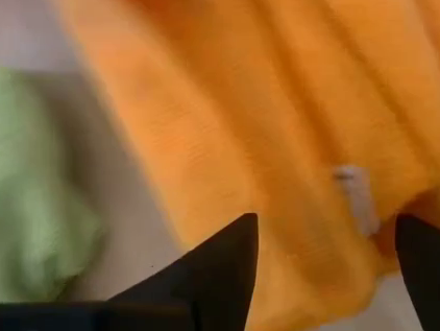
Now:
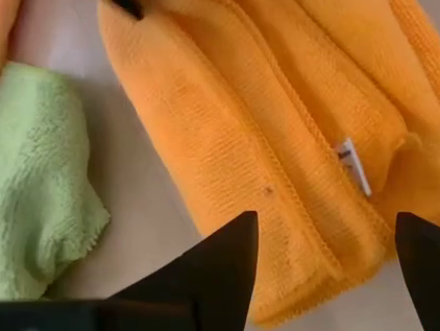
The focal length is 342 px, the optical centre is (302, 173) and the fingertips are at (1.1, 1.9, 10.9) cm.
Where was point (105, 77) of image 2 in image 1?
[66, 64]
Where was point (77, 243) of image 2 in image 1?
[73, 258]
